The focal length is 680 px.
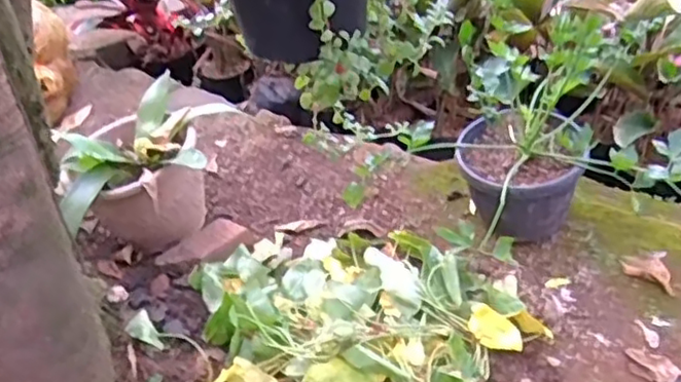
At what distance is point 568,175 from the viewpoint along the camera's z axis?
954 mm

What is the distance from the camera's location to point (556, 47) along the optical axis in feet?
3.089

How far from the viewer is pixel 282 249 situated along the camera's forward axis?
1.097m

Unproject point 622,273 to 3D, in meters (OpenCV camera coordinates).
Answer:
(0.401, 0.118, 0.961)

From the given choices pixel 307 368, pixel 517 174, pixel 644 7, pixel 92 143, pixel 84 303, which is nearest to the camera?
pixel 84 303

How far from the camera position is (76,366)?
0.654 meters

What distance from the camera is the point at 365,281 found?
99.7cm

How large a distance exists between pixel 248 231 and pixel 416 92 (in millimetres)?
623

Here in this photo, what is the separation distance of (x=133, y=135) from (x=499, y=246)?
63.2cm

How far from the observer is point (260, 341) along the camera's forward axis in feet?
2.961

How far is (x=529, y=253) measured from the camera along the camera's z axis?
1028mm

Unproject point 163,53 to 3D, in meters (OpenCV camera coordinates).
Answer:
(-0.498, -0.385, 1.896)

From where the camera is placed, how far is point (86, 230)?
1.213 m

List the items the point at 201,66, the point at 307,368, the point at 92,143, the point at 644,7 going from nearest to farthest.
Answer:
the point at 307,368, the point at 92,143, the point at 644,7, the point at 201,66

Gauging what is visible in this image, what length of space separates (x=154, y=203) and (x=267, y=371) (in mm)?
317

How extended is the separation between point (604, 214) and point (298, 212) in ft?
1.664

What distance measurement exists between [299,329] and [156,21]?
3.887 feet

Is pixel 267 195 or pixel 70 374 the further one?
pixel 267 195

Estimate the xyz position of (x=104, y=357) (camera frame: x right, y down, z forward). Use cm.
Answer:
(-24.6, 17.4, 70.4)

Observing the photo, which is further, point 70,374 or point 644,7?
point 644,7

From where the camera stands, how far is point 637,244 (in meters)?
0.990

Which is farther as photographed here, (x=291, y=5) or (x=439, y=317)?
(x=439, y=317)

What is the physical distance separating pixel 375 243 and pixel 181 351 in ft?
1.109
